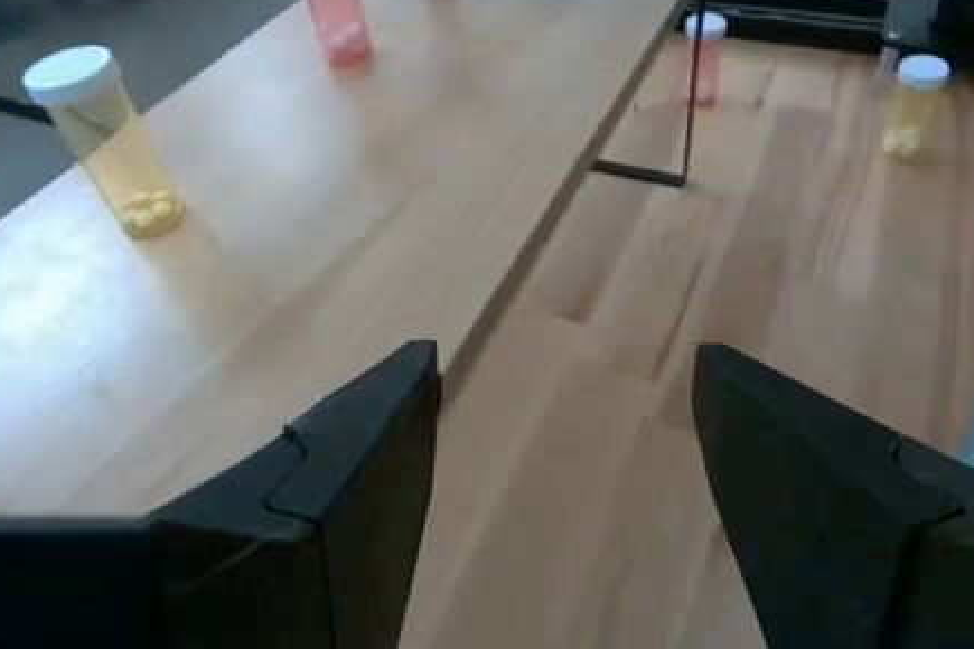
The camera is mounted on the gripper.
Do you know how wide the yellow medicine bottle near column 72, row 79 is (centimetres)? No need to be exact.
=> That'd be about 2 cm.
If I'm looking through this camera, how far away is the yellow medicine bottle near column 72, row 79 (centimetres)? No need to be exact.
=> Approximately 22 cm.
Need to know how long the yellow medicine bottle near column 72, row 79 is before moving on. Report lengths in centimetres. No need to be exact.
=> About 7 cm, I think.
